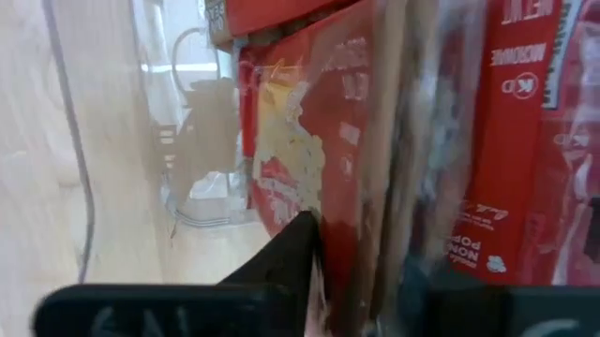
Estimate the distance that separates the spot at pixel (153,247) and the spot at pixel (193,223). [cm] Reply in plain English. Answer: The distance separating the spot at pixel (153,247) and the spot at pixel (193,223) is roughly 3.1 cm.
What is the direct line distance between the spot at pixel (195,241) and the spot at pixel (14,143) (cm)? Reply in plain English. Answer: The segment joining the spot at pixel (195,241) and the spot at pixel (14,143) has a length of 11.6 cm.
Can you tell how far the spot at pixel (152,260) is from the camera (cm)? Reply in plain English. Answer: Measured from the camera, the spot at pixel (152,260) is 20.4 cm away.
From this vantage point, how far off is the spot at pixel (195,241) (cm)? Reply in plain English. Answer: The range from the camera to the spot at pixel (195,241) is 20.9 cm.
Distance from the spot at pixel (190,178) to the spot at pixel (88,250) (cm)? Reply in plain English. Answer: In the real scene, the spot at pixel (88,250) and the spot at pixel (190,178) are separated by 7.8 cm, point to point.
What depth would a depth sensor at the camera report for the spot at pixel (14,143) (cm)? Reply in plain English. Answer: The spot at pixel (14,143) appears at a camera distance of 16.9 cm.
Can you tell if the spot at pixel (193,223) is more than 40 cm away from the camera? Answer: nope
